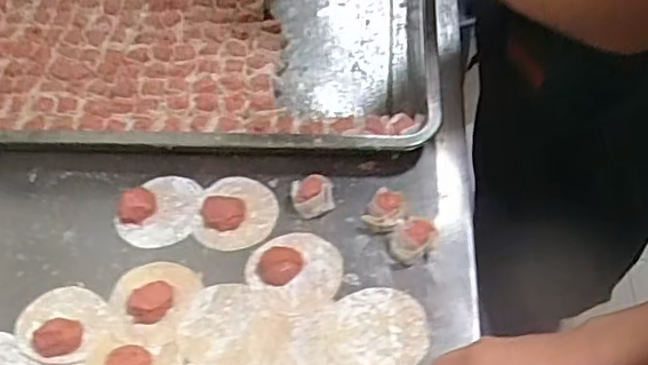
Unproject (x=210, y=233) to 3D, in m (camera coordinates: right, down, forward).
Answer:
(-0.105, 0.048, 0.631)

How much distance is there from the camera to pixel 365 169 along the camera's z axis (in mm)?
676

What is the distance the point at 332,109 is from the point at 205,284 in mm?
235

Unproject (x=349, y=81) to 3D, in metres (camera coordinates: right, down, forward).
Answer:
(0.028, -0.110, 0.752)

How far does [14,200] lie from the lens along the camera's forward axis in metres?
0.668

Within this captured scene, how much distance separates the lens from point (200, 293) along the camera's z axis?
596 millimetres

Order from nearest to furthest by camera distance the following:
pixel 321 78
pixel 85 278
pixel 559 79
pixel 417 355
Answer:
pixel 417 355, pixel 85 278, pixel 559 79, pixel 321 78

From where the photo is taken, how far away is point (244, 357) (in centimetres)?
55.7

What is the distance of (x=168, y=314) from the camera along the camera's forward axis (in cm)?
58.4

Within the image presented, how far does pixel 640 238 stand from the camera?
0.813m

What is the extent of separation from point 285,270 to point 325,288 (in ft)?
0.126

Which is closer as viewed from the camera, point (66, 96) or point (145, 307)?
point (145, 307)

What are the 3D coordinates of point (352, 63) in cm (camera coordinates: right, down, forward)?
(3.2, -13.2, 76.2)

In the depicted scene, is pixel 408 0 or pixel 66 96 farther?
pixel 408 0

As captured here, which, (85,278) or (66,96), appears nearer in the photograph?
(85,278)

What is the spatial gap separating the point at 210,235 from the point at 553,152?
0.361 meters

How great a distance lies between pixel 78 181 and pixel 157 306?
184 mm

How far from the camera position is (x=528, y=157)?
2.332 feet

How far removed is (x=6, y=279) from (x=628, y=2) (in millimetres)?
564

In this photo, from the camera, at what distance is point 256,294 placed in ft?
1.943

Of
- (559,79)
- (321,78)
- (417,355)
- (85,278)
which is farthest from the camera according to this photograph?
(321,78)

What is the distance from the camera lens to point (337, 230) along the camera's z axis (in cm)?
63.1

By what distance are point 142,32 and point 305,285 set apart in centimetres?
36.7
